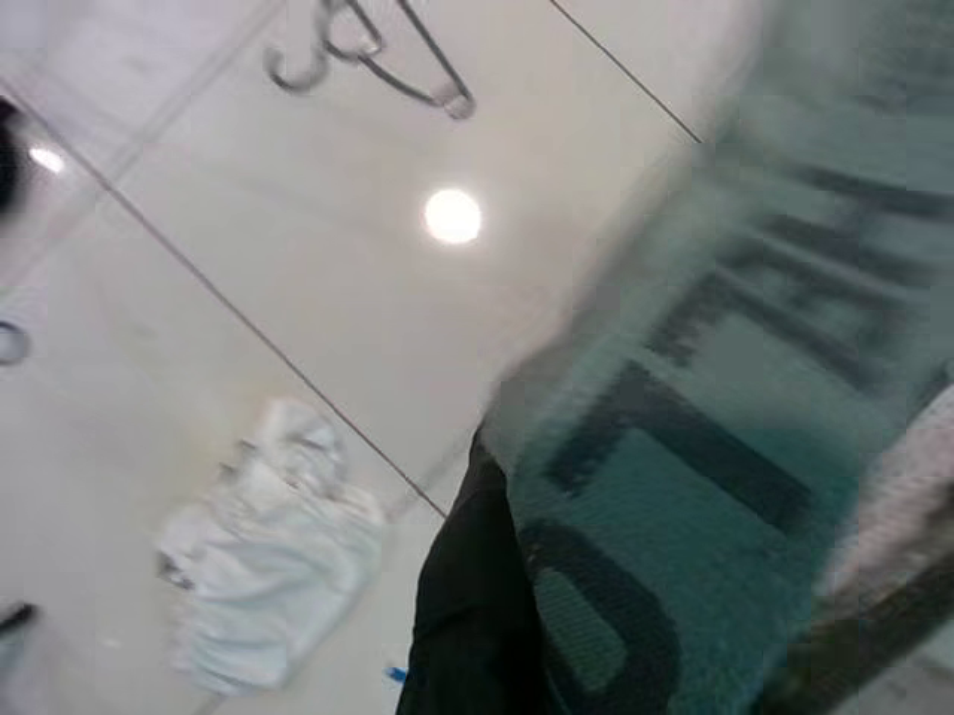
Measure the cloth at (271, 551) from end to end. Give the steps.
True size ~ 29.7 cm
Opposite edges: (173, 661), (344, 470)
Apparent size = sqrt((344 - 173)**2 + (661 - 470)**2) = 256 px
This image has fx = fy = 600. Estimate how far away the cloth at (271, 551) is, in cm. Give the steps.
Depth = focal length * true size / apparent size = 600 * 29.7 / 256 = 69.6 cm
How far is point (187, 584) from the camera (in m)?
0.690
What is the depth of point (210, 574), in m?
0.671
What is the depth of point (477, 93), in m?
0.729
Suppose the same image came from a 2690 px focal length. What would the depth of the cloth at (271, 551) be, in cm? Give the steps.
Depth = focal length * true size / apparent size = 2690 * 29.7 / 256 = 312.1 cm
